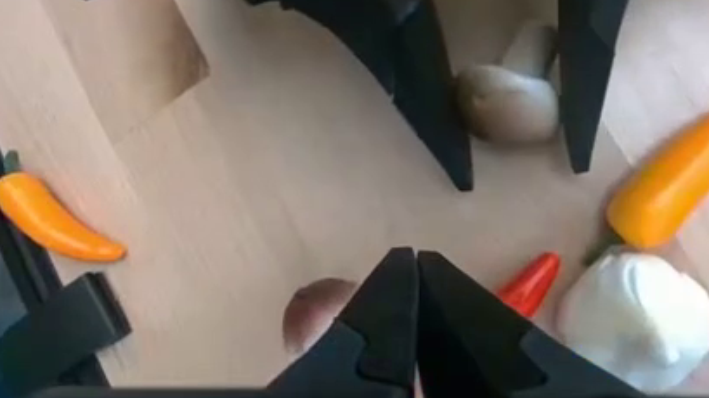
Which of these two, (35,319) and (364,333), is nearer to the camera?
(364,333)

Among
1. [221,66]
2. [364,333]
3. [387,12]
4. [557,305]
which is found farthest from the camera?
[221,66]

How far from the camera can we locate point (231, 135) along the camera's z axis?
7.30 inches

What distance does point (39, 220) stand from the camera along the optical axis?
0.635 feet

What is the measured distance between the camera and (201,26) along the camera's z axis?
18.7 cm

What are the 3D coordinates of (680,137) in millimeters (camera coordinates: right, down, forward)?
(83, -16, 141)

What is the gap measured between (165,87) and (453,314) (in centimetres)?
14.7

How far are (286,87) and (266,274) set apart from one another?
0.198ft

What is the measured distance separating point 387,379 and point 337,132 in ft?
0.40

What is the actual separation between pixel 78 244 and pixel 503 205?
14.1cm

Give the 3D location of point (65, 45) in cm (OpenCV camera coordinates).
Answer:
(-10.5, -5.6, 20.3)

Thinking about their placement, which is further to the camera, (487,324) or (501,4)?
(501,4)

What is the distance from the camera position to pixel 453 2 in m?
0.16

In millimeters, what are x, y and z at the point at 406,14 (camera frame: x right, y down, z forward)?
(12, -43, 130)

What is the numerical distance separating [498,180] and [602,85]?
0.04m

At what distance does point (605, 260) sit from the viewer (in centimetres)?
14.2

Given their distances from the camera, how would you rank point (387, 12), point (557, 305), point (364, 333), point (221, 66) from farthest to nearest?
point (221, 66), point (557, 305), point (387, 12), point (364, 333)

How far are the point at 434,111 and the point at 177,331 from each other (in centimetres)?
11.7

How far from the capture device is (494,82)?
140mm

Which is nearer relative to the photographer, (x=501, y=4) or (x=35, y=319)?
(x=501, y=4)

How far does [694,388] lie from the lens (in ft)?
0.49

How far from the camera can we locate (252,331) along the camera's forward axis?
0.612 feet

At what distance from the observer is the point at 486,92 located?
141 mm
